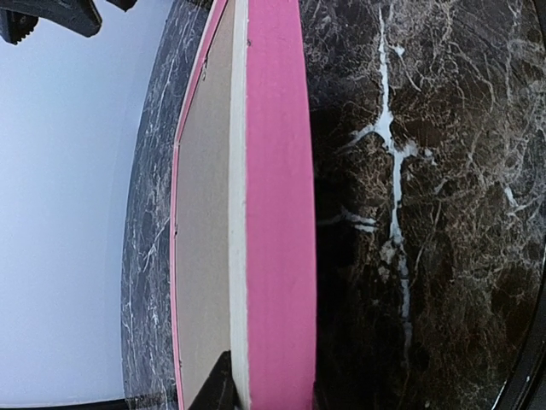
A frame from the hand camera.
What's the length of the vector from pixel (439, 325) to pixel (374, 342) in centimetres?
Answer: 4.7
In this image, which is closer: pixel (374, 342) or pixel (497, 356)?
Answer: pixel (497, 356)
Quick one: depth of pixel (439, 325) in centimetres?
Answer: 13.9
Which has the larger depth value, pixel (353, 169) or pixel (35, 166)?
Answer: pixel (35, 166)
